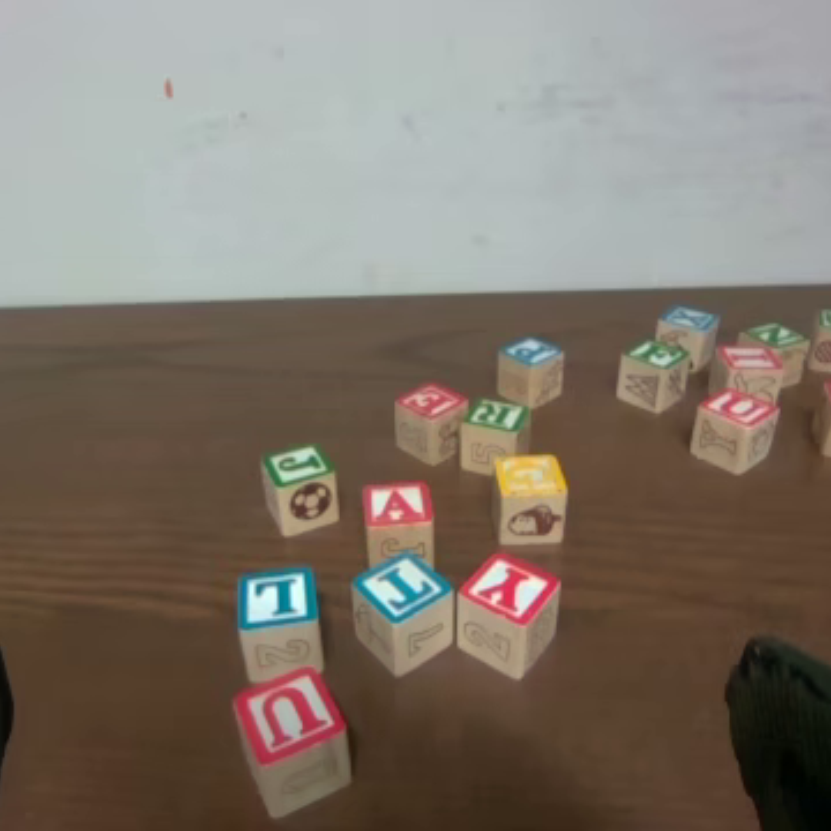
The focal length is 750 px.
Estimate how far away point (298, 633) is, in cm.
28.3
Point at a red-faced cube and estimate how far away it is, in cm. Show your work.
Position in the image: (735, 416)
Edge pixels: (697, 418), (768, 444)
Apparent size = √((768 - 697)² + (444 - 418)²) = 76 px
Real size ≈ 3.8 cm
Distance from the camera = focal length × real size / apparent size = 750 × 3.8 / 76 = 37.5 cm
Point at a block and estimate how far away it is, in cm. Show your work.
Position in the image: (508, 599)
Edge pixels: (483, 662), (531, 565)
Apparent size = √((531 - 483)² + (662 - 565)²) = 108 px
Real size ≈ 4.2 cm
Distance from the camera = focal length × real size / apparent size = 750 × 4.2 / 108 = 29.2 cm
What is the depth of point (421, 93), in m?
0.542
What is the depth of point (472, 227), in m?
0.589
